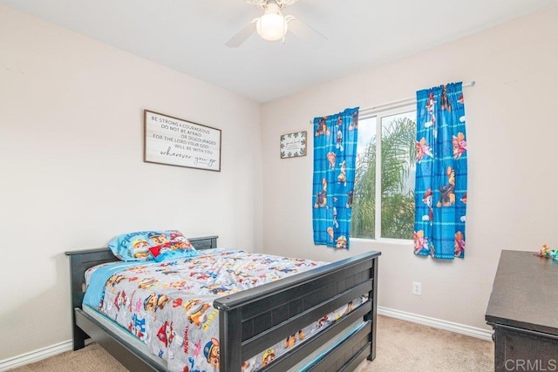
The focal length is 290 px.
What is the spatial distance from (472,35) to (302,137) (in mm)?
1921

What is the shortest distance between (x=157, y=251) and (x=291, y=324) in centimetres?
157

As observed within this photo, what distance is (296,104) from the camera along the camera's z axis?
12.3 ft

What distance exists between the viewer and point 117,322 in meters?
1.90

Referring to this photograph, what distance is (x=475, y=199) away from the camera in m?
2.47

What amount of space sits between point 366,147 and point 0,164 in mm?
3202

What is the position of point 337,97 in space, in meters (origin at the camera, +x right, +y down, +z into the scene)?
(0.68, -1.03, 3.38)

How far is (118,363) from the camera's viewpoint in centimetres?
209

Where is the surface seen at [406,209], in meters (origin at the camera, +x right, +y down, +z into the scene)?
(1.29, 0.24, 2.93)

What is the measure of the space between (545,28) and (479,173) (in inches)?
46.0

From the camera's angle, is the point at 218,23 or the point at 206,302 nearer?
the point at 206,302

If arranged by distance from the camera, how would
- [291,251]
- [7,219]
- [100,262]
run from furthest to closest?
[291,251]
[100,262]
[7,219]

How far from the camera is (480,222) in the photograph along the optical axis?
2.44 meters

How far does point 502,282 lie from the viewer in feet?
3.52

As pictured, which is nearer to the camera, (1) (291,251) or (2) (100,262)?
(2) (100,262)

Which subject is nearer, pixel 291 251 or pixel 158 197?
pixel 158 197

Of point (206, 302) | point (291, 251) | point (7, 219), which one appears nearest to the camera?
point (206, 302)

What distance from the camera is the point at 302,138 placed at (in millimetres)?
3668

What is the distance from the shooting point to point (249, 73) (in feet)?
10.6

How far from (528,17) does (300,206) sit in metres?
2.69

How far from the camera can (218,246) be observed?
11.6 ft

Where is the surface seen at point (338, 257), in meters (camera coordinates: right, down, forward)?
(0.68, 0.81, 3.31)

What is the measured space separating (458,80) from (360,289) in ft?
6.66
